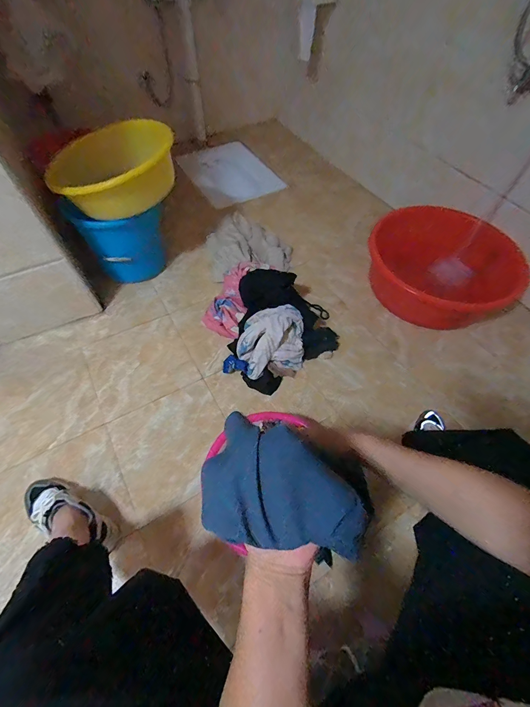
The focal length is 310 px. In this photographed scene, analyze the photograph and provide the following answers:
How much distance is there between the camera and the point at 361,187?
5.499 ft

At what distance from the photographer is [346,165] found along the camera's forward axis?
1696 mm

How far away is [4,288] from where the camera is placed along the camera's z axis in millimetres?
864

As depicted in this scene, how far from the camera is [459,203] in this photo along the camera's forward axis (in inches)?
55.85

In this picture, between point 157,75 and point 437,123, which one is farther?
point 157,75

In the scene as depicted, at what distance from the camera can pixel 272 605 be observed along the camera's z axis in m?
0.269

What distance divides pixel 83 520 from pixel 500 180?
5.474ft

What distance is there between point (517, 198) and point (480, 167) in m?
0.176

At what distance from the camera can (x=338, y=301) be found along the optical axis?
1182mm

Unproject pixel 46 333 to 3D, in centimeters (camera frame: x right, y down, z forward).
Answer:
(-69.0, -6.2, 97.3)

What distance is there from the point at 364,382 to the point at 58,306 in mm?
1000

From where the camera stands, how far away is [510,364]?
105.7 centimetres

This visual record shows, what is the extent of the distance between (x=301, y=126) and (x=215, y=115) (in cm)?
53.9

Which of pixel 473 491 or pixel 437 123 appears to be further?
pixel 437 123

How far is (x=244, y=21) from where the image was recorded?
142.0 centimetres

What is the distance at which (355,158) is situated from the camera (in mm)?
1632

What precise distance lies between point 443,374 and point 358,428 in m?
0.358

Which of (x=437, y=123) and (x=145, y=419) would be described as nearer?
(x=145, y=419)

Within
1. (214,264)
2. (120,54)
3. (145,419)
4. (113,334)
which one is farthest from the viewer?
(120,54)

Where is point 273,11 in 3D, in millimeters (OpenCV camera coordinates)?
(38, -1506, 1358)

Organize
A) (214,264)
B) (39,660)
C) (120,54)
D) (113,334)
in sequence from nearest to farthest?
(39,660)
(113,334)
(214,264)
(120,54)

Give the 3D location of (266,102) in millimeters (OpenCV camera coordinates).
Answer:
(11, -1386, 1700)

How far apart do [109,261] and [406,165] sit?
52.98 inches
